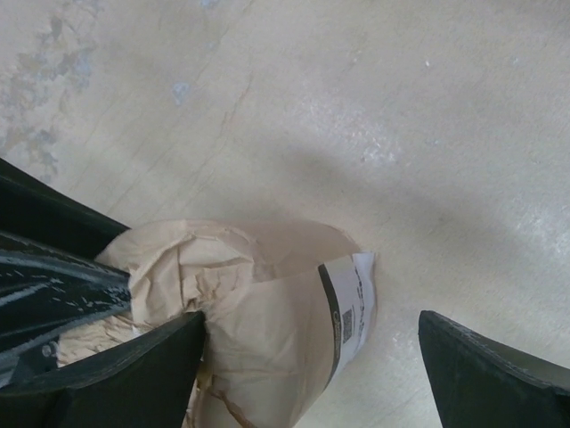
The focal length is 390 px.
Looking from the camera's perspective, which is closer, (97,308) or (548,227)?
(97,308)

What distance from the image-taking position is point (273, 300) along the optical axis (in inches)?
5.29

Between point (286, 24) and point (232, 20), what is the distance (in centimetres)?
4.4

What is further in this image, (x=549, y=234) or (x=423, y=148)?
(x=423, y=148)

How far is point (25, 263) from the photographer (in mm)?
141

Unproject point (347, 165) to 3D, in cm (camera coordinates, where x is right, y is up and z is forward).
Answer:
(4.0, 3.0, 23.9)

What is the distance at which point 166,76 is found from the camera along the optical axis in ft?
0.992

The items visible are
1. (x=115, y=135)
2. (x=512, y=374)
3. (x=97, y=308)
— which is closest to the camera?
(x=512, y=374)

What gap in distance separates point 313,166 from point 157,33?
170 millimetres

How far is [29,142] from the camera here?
37.4 cm

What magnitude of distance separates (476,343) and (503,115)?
152mm

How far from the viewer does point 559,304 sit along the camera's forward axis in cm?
18.8

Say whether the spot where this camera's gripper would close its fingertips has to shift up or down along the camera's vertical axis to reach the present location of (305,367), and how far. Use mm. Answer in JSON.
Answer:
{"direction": "down", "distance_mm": 18}

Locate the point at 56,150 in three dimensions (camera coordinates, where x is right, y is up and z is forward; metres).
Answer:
(-0.202, 0.056, 0.358)

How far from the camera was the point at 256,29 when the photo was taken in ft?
0.879

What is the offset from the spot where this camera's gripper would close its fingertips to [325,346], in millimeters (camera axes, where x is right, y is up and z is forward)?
(7, -16, 10)

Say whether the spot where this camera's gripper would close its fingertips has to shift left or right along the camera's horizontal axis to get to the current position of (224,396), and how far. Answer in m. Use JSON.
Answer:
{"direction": "left", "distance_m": 0.030}

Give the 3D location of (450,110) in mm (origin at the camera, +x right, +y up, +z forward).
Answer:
(94, 59, 212)

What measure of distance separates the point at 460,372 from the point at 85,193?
0.331 metres

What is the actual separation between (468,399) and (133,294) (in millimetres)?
119

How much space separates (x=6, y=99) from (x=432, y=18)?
0.390 meters

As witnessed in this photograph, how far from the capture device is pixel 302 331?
0.462 ft

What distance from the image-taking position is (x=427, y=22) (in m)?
0.218

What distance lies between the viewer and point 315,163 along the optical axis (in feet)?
0.816

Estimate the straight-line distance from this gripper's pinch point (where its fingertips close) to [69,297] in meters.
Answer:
0.092

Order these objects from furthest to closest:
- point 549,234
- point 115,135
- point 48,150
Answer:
point 48,150 → point 115,135 → point 549,234

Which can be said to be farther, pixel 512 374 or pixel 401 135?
pixel 401 135
